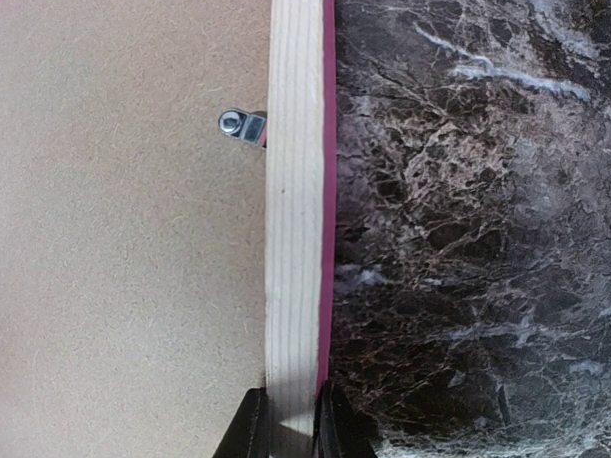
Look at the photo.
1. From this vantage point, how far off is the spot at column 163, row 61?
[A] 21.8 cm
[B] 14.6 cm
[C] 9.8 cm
[C]
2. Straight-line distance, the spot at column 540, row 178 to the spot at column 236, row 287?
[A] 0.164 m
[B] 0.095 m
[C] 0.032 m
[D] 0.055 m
[B]
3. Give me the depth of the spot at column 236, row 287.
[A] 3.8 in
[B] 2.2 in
[A]
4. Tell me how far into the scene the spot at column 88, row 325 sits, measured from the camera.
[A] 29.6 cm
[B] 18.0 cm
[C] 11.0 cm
[C]
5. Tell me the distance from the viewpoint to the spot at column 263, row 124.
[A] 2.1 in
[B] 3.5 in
[B]
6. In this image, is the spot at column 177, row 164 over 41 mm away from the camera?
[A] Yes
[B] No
[A]
